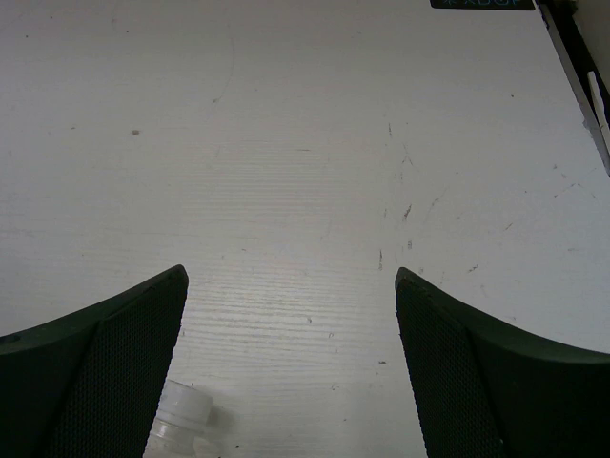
Could you estimate how far the surface at [419, 319] is from the camera? Measure in m. Return JSON.
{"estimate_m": 0.114}
For the surface at [579, 345] and the surface at [134, 114], whose distance to the camera is larger? Return JSON.
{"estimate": "surface at [134, 114]"}
How far does the surface at [574, 262] lie from the point of view of this shot? Measure in m. Return JSON.
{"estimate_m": 0.260}
Camera distance of the surface at [103, 214]? Measure in m. Return JSON.
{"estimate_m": 0.278}
